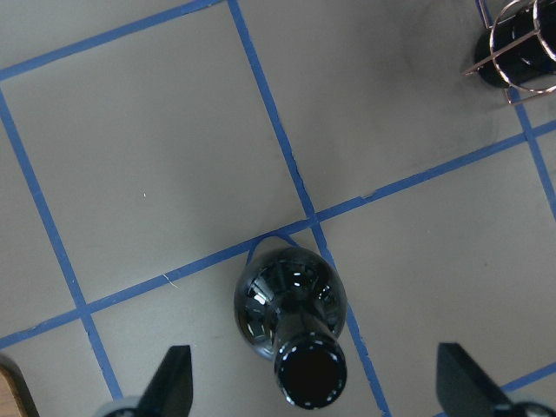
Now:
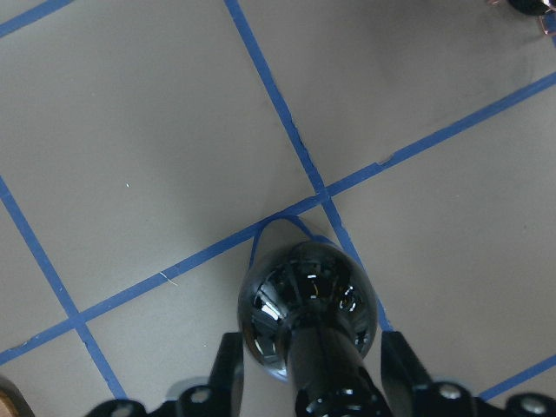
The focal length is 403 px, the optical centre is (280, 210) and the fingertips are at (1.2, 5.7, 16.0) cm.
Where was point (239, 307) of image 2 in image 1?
[235, 300]
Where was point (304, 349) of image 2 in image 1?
[288, 324]
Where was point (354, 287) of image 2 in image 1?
[330, 288]
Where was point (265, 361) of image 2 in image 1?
[255, 341]
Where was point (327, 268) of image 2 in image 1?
[309, 269]
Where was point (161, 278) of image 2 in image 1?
[163, 279]
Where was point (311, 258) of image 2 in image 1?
[297, 260]
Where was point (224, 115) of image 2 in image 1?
[234, 143]
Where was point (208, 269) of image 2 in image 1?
[206, 276]
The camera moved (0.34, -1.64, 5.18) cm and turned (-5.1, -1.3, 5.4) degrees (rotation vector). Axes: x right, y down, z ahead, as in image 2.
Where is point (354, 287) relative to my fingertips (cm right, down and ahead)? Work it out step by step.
Same point in image 1: (330, 288)
Lens distortion: small
Without the rotation = (330, 288) rotated by (5.1, 1.3, -5.4) degrees = (344, 246)
Parallax in y = 246 − 287 = -41 px
Pixels from centre = 246 − 210 = 36 px
Depth = (focal length × move down − pixels from centre × move ahead) / parallax = (403 × (-1.64) − 36 × 5.18) / (-41) = (-660.92 − 186.48) / (-41) = -847.4 / (-41) = 20.7 cm
Right of the camera = (x − centre x) × depth / focal length = (354 − 280) × 20.7 / 403 = 3.8 cm
Down from the camera = (y − centre y) × depth / focal length = (287 − 210) × 20.7 / 403 = 4.0 cm
Offset = (right, down, depth) − fingertips = (3.8, 4.0, 20.7) − (1.2, 5.7, 16.0) = (2.6, -1.7, 4.7) cm
Between the fingers? no
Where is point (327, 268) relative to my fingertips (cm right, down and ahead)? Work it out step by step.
Same point in image 1: (309, 269)
Lens distortion: small
Without the rotation = (309, 269) rotated by (5.1, 1.3, -5.4) degrees = (322, 229)
Parallax in y = 229 − 268 = -39 px
Pixels from centre = 229 − 210 = 19 px
Depth = (focal length × move down − pixels from centre × move ahead) / parallax = (403 × (-1.64) − 19 × 5.18) / (-39) = (-660.92 − 98.42) / (-39) = -759.34 / (-39) = 19.5 cm
Right of the camera = (x − centre x) × depth / focal length = (327 − 280) × 19.5 / 403 = 2.3 cm
Down from the camera = (y − centre y) × depth / focal length = (268 − 210) × 19.5 / 403 = 2.8 cm
Offset = (right, down, depth) − fingertips = (2.3, 2.8, 19.5) − (1.2, 5.7, 16.0) = (1.1, -2.9, 3.5) cm
Between the fingers? no
